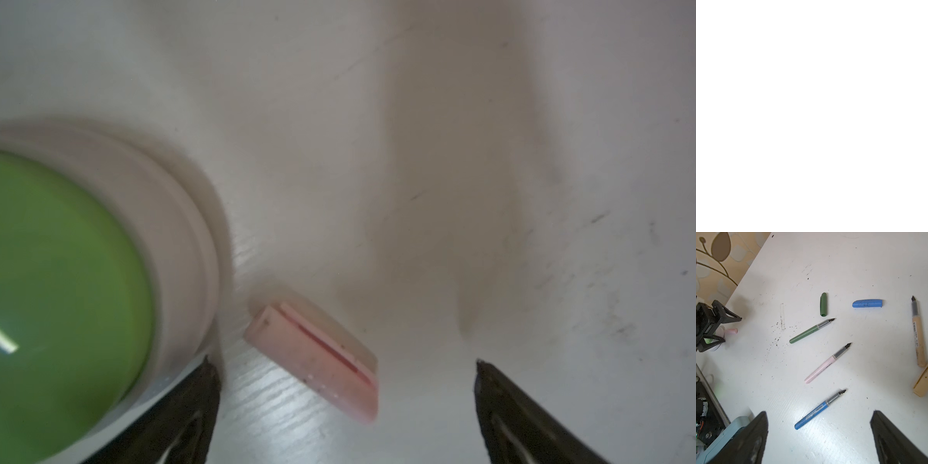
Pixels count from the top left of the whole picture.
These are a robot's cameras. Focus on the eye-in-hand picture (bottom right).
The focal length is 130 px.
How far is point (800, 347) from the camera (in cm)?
31.3
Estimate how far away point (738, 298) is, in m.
0.495
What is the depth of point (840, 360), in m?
0.264
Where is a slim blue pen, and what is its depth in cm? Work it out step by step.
Location: (815, 413)
Edges: (794, 428), (845, 389)
Apparent span = sqrt((845 - 794)^2 + (428 - 389)^2) = 64 px
True span: about 12.2 cm
Depth = focal length * true span / apparent span = 130 * 12.2 / 64 = 24.8 cm
